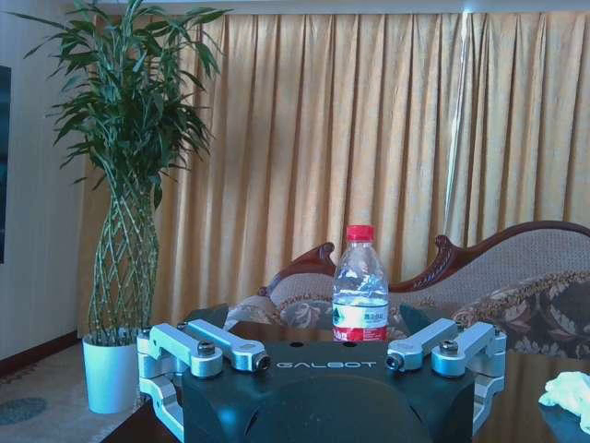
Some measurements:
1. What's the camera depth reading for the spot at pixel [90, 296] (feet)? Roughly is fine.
8 ft
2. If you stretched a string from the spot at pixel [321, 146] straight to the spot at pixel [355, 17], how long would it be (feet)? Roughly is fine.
3 ft
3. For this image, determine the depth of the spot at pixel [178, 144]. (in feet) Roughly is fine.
7 ft
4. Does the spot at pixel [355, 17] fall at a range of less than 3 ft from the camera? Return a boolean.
false
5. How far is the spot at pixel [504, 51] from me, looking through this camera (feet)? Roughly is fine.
7 ft
